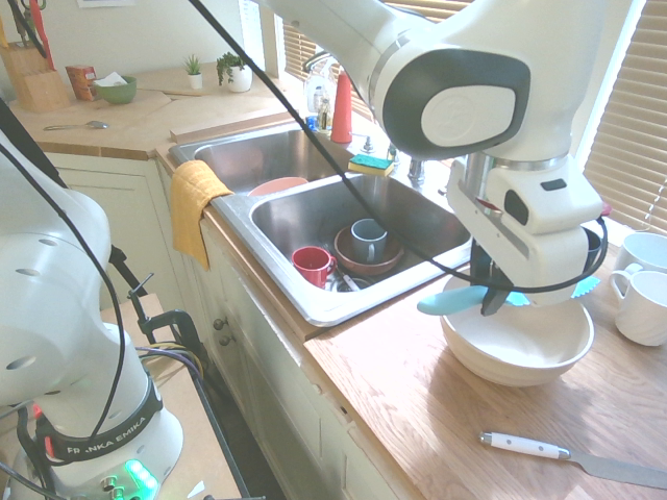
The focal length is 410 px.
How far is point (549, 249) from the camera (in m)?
0.339
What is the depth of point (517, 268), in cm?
38.9
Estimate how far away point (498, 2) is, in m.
0.289
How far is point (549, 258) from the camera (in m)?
0.342
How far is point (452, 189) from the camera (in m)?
0.494
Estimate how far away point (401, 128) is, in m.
0.309
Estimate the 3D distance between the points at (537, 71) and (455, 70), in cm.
6.9
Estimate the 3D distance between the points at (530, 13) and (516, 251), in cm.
19.8
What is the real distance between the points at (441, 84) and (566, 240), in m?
0.170
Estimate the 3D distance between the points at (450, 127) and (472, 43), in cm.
5.8
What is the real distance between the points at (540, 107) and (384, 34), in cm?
14.4
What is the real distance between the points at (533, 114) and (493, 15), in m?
0.081
